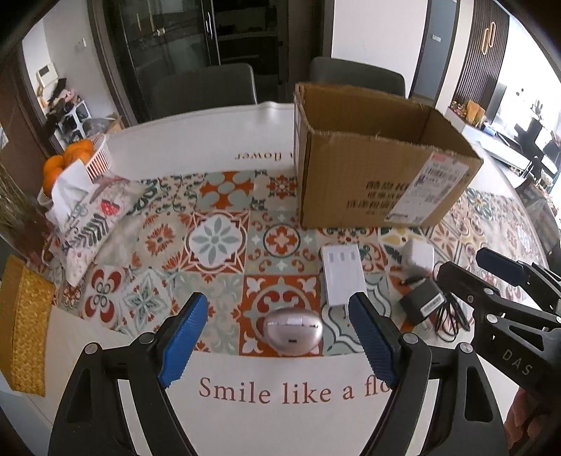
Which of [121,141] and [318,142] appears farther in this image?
[121,141]

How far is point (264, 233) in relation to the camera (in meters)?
0.297

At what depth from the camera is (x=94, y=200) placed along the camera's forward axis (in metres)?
0.265

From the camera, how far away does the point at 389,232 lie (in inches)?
11.56

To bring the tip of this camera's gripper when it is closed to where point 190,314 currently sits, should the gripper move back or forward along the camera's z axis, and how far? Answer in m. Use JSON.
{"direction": "back", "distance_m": 0.036}

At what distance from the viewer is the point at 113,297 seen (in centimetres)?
24.5

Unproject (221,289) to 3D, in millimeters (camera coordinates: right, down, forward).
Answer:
(-70, 63, 256)

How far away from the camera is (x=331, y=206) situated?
9.98 inches

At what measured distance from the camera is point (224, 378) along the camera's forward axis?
0.654ft

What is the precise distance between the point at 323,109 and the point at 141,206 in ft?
1.144

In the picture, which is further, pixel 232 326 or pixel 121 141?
pixel 121 141

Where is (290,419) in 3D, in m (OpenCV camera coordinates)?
(0.013, 0.197, 0.173)

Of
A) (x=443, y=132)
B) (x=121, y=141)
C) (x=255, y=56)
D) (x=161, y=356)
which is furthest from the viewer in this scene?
(x=255, y=56)

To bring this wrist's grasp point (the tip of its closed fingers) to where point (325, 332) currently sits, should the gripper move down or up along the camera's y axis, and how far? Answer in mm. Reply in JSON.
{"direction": "down", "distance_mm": 72}

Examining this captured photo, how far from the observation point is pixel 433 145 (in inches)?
10.39

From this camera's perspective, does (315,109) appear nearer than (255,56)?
Yes

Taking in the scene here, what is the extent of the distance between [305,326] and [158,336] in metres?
0.158

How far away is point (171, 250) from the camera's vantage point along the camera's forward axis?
28.3 centimetres

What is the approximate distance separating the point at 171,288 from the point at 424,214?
0.369 m

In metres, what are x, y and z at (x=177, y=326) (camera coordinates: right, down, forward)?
(-0.045, 0.039, 0.083)

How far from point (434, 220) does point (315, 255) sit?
204mm

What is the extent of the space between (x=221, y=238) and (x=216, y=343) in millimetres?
143

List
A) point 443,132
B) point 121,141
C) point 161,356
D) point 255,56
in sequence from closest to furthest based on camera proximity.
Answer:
1. point 161,356
2. point 443,132
3. point 121,141
4. point 255,56

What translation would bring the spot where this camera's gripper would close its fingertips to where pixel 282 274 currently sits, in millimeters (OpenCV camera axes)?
(5, 9, 135)

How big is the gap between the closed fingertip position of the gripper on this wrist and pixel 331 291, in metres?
0.123

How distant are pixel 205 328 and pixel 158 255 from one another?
12.9cm

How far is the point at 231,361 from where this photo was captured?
21.0cm
